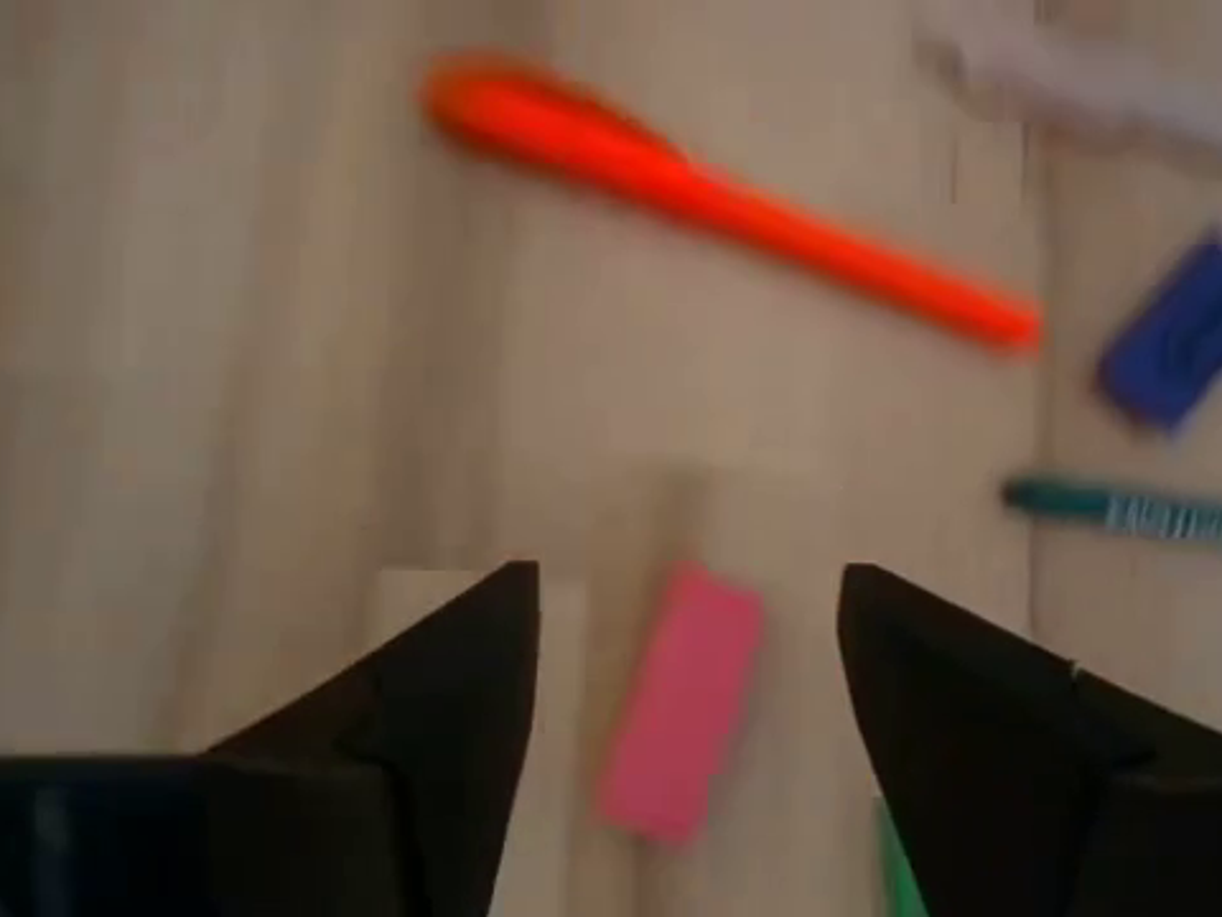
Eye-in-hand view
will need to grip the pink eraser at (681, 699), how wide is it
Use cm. It measures about 2.2 cm.
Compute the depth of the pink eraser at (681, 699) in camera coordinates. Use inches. 6.4 in, roughly.
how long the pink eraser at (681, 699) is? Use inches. 2.0 in end to end.
